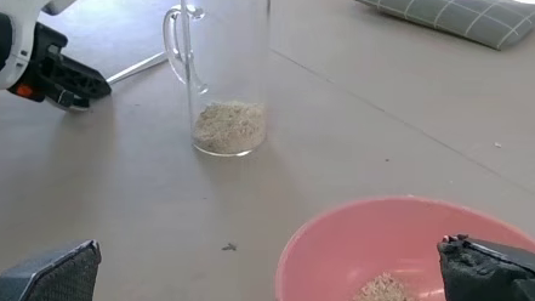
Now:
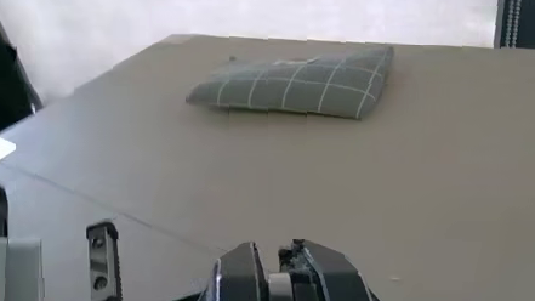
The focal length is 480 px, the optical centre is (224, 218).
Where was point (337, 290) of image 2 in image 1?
on the gripper
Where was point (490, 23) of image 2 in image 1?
out of view
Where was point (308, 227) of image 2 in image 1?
[433, 101]
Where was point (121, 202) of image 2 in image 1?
[277, 47]
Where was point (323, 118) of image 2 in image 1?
[466, 42]
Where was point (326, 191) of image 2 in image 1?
[455, 85]
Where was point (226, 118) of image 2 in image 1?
[378, 20]
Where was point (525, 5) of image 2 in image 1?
out of view
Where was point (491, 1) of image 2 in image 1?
out of view
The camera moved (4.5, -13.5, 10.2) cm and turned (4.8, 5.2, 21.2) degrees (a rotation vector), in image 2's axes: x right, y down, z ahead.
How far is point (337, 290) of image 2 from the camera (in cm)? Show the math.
Match in image 1: it moves with the camera, so can't triangulate
Depth ~ 7.3 cm
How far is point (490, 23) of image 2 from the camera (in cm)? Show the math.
Match in image 1: out of view, so can't triangulate
Depth ~ 69.2 cm
